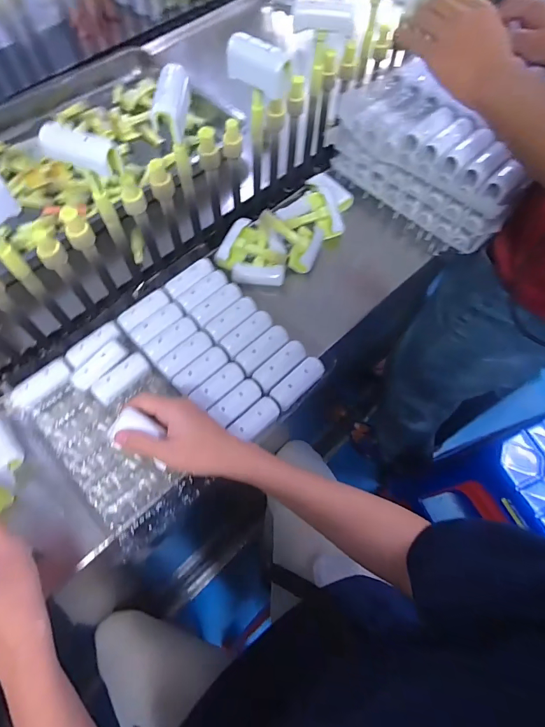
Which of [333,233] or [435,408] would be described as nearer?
[333,233]

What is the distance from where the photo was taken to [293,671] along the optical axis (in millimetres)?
404

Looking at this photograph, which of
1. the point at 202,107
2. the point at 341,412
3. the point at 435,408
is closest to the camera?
the point at 202,107

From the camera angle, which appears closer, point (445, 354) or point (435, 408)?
point (445, 354)

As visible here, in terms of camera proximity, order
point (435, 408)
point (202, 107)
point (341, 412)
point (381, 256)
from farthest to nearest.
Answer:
point (341, 412), point (435, 408), point (202, 107), point (381, 256)

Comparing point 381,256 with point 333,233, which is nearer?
point 333,233

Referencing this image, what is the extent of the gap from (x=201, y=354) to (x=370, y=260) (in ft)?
1.236

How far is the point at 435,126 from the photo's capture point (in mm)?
563

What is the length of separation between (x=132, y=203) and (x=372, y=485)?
3.572 ft

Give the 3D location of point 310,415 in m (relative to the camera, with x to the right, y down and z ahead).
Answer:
(0.120, 0.169, 1.295)

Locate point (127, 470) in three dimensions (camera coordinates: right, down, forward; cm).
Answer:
(-17.4, 12.8, 46.8)

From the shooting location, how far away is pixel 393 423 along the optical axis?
104.1cm

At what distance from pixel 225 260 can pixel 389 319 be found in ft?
2.086

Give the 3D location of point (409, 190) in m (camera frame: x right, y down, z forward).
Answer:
(0.207, -0.264, 0.621)

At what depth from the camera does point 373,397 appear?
4.257 feet

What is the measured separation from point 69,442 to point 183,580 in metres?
0.825

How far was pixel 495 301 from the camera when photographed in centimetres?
64.6

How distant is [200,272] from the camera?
1.898 ft

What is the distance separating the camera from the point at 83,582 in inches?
27.84

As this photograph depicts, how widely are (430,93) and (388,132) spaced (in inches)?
3.01

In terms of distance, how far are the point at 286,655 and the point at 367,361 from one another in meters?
0.902

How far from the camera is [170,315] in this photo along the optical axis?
545mm

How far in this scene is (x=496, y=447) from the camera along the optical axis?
75.7cm
